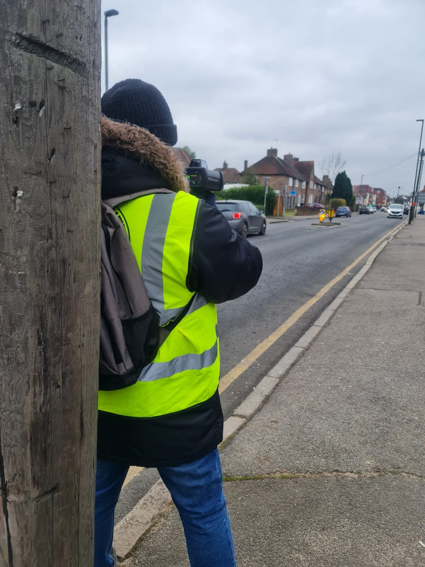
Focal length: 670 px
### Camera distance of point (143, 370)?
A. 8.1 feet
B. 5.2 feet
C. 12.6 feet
B

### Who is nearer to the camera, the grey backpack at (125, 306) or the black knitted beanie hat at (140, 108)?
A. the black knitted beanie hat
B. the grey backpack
B

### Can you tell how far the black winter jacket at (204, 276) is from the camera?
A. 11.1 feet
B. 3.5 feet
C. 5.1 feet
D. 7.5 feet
C

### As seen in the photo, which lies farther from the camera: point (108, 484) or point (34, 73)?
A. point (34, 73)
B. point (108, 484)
B

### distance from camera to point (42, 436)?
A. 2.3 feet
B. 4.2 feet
B

